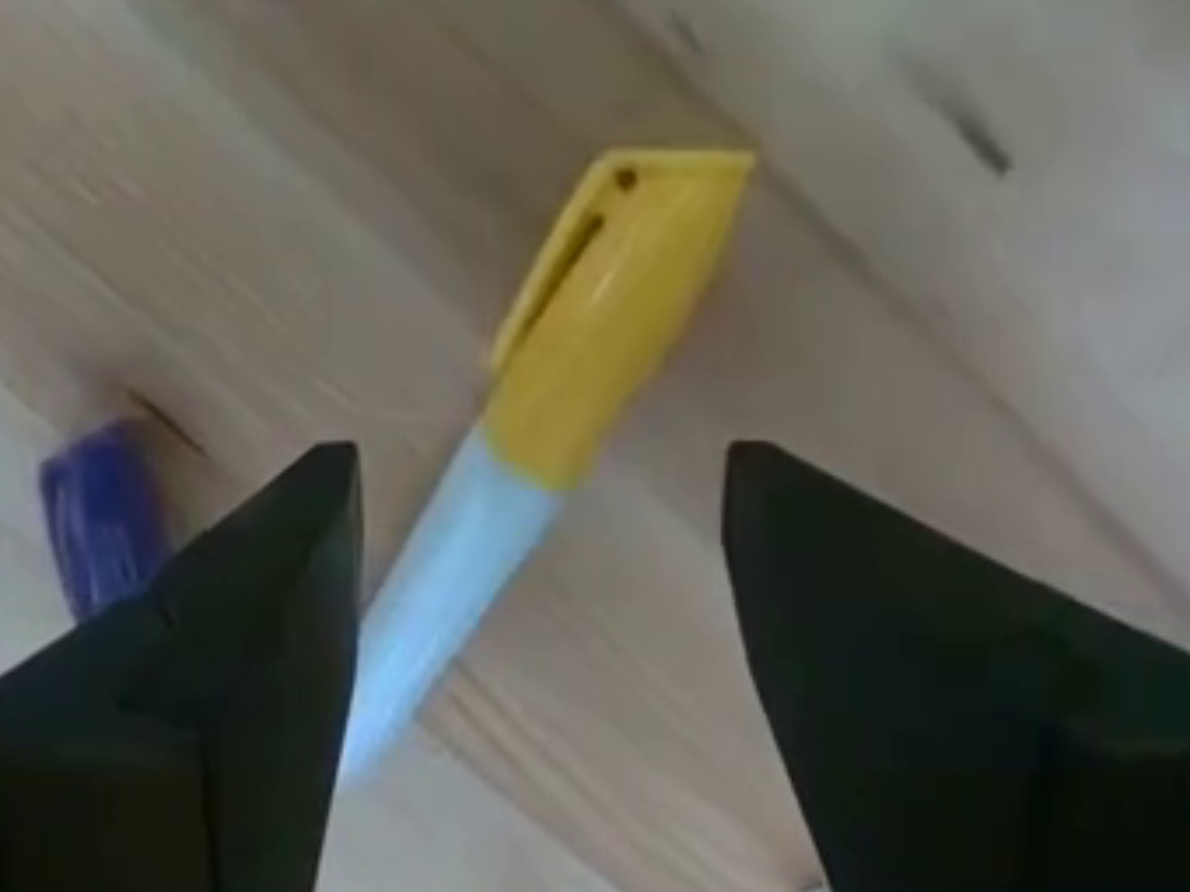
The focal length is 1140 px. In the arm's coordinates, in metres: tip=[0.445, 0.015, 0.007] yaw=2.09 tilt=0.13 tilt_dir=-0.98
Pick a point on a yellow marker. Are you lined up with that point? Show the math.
Yellow marker: pixel (635, 243)
Going straight down, the gripper lands at: (545, 445)
Error right in the image ≈ 0.007 m
Error up in the image ≈ 0.021 m
Image right, in the arm's axes = (cos(yaw), sin(yaw)) = (cos(2.09), sin(2.09)) = (-0.496, 0.868)
Image up, in the arm's axes = (-sin(yaw), cos(yaw)) = (-0.868, -0.496)
Move = error right × image right + error up × image up = 0.007 × (-0.496, 0.868) + 0.021 × (-0.868, -0.496) = (-0.022, -0.004) m
New position = tip + move = (0.445, 0.015) + (-0.022, -0.004) = (0.423, 0.011) m
Length of the move = √((-0.022)² + (-0.004)²) = 0.022 m
Lined up (within 0.02 m)? 0.022 ≥ 0.02, so no
